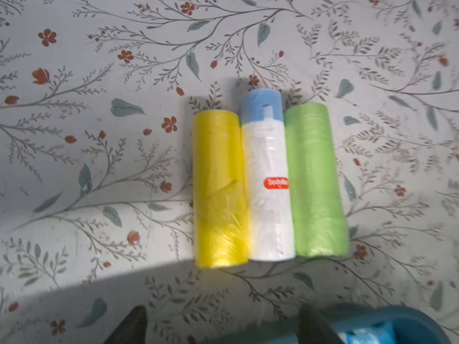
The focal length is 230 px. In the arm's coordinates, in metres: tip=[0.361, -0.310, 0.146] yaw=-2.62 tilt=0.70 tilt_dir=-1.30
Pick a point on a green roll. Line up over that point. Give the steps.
Green roll: pixel (318, 215)
Going straight down, the gripper lands at: (193, 271)
Offset right in the picture ≈ 0.103 m
Offset up in the picture ≈ 0.047 m
Picture right, in the arm's axes = (cos(yaw), sin(yaw)) = (cos(-2.62), sin(-2.62)) = (-0.867, -0.498)
Picture up, in the arm's axes = (-sin(yaw), cos(yaw)) = (0.498, -0.867)
Move = offset right · picture right + offset up · picture up = 0.103 · (-0.867, -0.498) + 0.047 · (0.498, -0.867) = (-0.066, -0.092) m
New position = tip + move = (0.361, -0.310) + (-0.066, -0.092) = (0.295, -0.402) m
Distance to move = √((-0.066)² + (-0.092)²) = 0.113 m
Lined up already (within 0.02 m)? 0.113 ≥ 0.02, so no
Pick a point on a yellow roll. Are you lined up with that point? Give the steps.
Yellow roll: pixel (220, 200)
Going straight down, the gripper lands at: (193, 271)
Offset right in the picture ≈ 0.018 m
Offset up in the picture ≈ 0.057 m
Picture right, in the arm's axes = (cos(yaw), sin(yaw)) = (cos(-2.62), sin(-2.62)) = (-0.867, -0.498)
Picture up, in the arm's axes = (-sin(yaw), cos(yaw)) = (0.498, -0.867)
Move = offset right · picture right + offset up · picture up = 0.018 · (-0.867, -0.498) + 0.057 · (0.498, -0.867) = (0.013, -0.058) m
New position = tip + move = (0.361, -0.310) + (0.013, -0.058) = (0.374, -0.368) m
Distance to move = √(0.013² + (-0.058)²) = 0.059 m
Lined up (within 0.02 m)? 0.059 ≥ 0.02, so no
